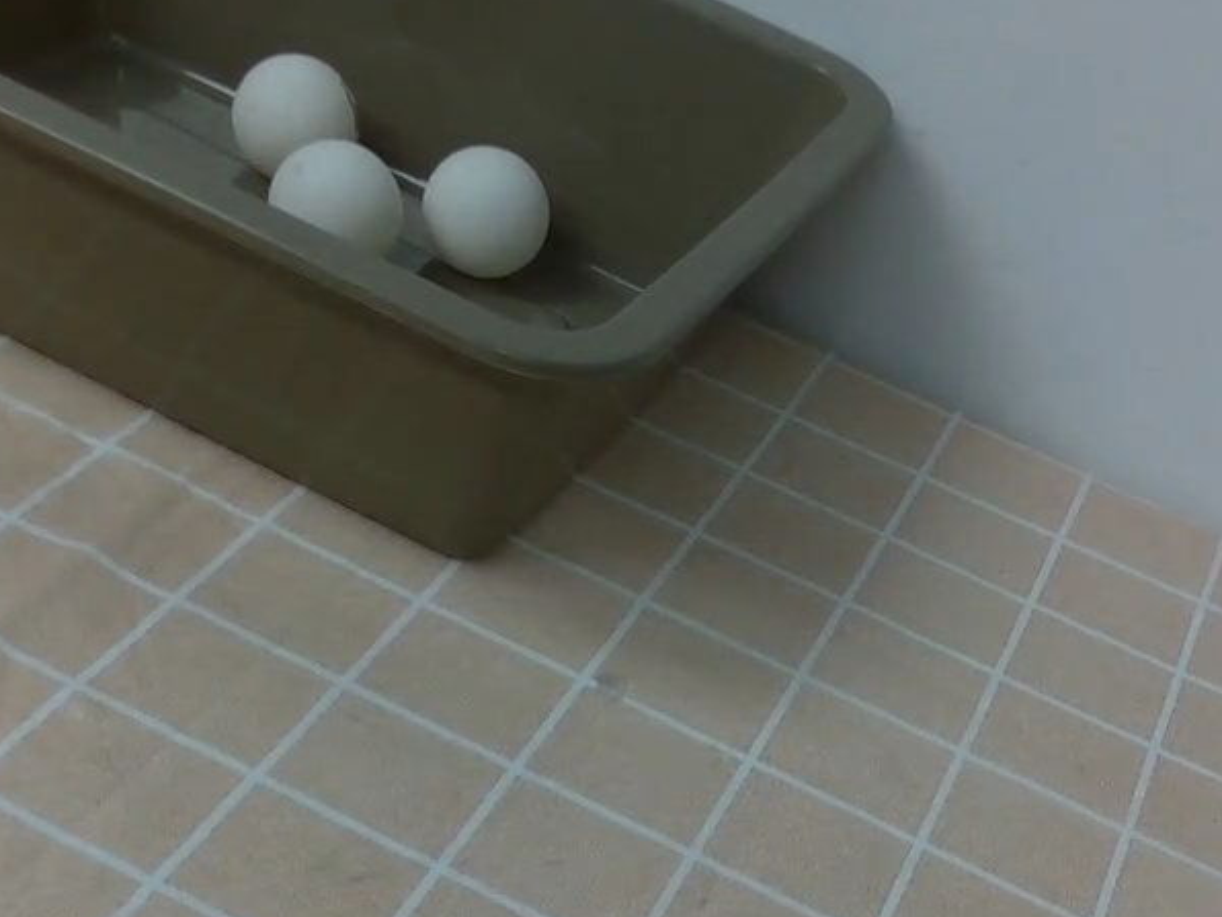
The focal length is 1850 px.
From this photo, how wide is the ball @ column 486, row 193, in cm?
3.8cm.
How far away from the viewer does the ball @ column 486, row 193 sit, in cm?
57.2cm.
